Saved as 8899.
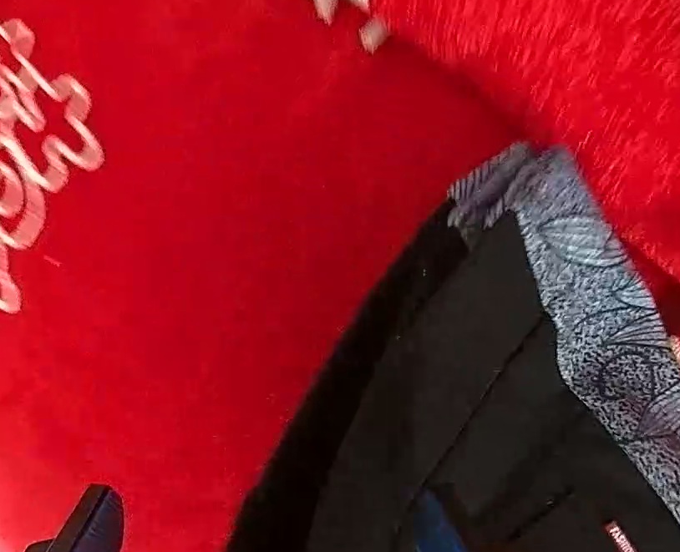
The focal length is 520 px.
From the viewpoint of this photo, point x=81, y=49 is 24 centimetres away.
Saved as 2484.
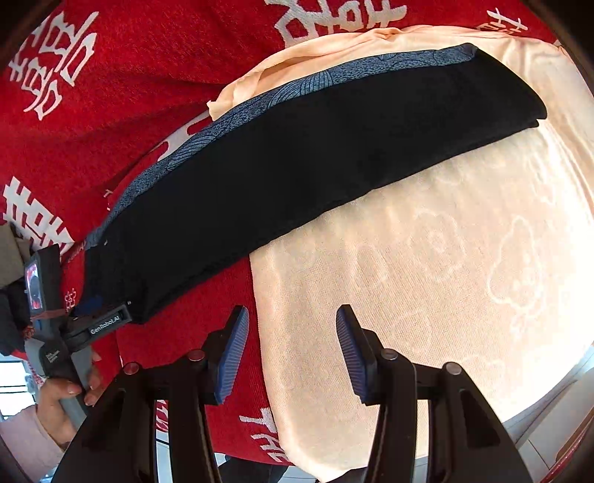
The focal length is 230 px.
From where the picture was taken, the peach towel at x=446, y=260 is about 15 centimetres away.
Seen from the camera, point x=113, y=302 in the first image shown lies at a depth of 23 centimetres.
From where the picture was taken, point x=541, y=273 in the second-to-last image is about 17 centimetres away.
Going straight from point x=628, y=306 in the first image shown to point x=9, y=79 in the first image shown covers 34 centimetres.
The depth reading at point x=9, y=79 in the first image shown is 26 centimetres.
